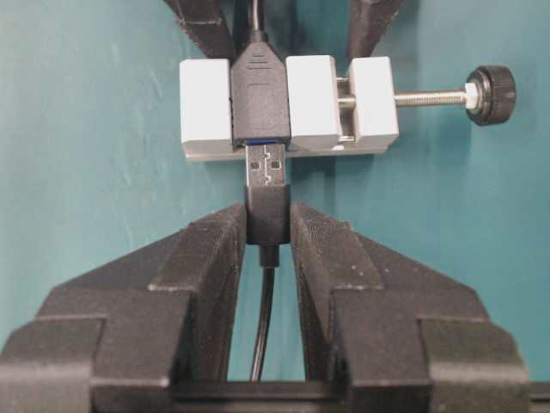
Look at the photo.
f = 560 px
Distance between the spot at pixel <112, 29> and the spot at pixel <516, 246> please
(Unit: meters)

Approximately 0.148 meters.

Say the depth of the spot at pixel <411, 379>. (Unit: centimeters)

The depth is 6.6 centimeters.

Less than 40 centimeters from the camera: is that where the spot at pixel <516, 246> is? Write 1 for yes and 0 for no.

1

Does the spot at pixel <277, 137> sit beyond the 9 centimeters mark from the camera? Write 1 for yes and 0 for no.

1

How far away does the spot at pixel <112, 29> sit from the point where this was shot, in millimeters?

Maybe 173 millimeters.

